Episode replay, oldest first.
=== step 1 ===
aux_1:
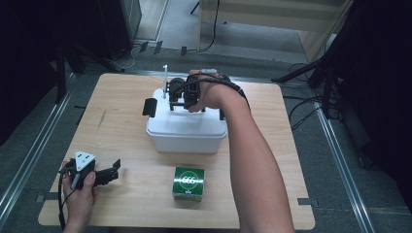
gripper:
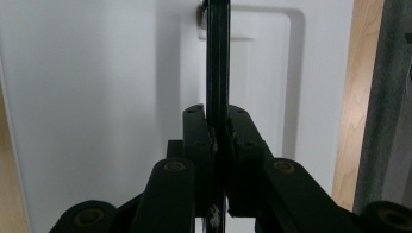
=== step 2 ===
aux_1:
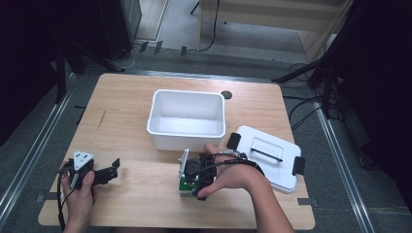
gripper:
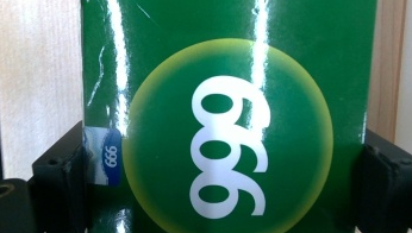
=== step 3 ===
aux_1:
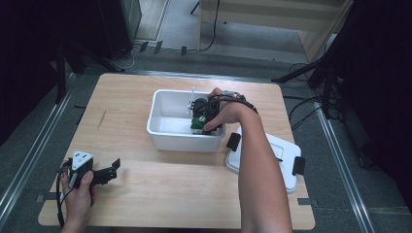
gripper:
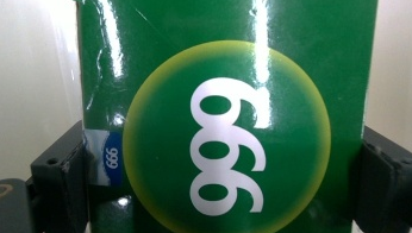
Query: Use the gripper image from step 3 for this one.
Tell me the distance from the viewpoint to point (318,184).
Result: 0.076 m
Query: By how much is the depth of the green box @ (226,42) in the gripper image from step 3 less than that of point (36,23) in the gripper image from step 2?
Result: 0.073 m
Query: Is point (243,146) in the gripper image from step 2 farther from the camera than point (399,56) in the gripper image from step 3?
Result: no
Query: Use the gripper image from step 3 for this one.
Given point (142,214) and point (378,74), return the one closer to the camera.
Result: point (142,214)
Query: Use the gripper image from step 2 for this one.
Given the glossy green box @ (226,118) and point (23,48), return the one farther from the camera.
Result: point (23,48)
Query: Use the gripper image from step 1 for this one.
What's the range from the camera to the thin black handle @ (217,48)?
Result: 0.086 m
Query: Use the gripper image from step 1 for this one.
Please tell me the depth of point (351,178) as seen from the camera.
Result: 0.385 m
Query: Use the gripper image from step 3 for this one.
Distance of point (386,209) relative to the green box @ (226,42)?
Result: 0.060 m
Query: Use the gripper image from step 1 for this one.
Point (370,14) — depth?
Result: 0.330 m
